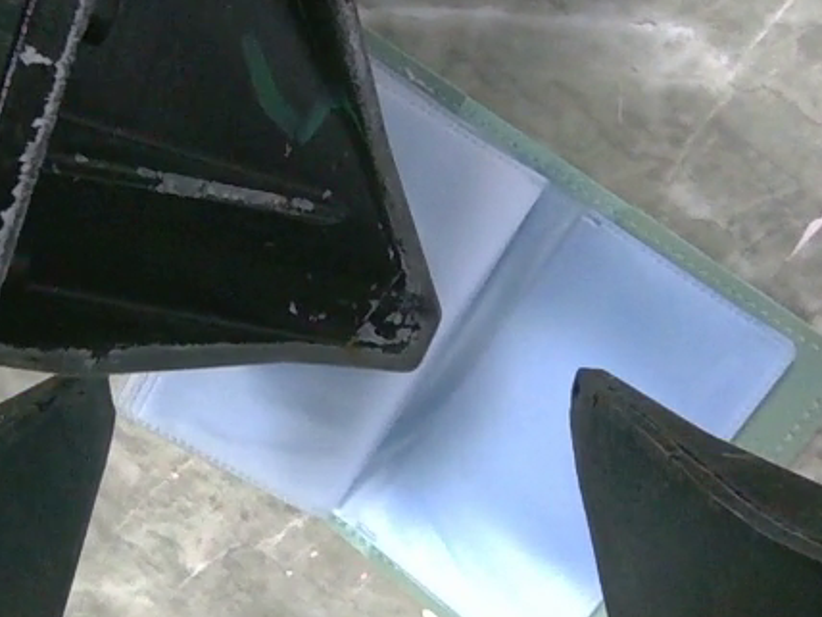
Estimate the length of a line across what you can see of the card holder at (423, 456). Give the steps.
Physical size ≈ 10.2 cm
Edge pixels: (370, 555), (611, 194)
Size in pixels = sqrt((611 - 370)^2 + (555 - 194)^2) = 434 px
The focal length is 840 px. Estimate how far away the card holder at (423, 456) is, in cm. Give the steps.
Depth = focal length * physical size / size in pixels = 840 * 10.2 / 434 = 19.7 cm
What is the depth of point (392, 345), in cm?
13.7
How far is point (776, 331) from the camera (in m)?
0.172
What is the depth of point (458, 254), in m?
0.185
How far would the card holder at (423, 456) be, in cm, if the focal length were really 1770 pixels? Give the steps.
Depth = focal length * physical size / size in pixels = 1770 * 10.2 / 434 = 41.6 cm
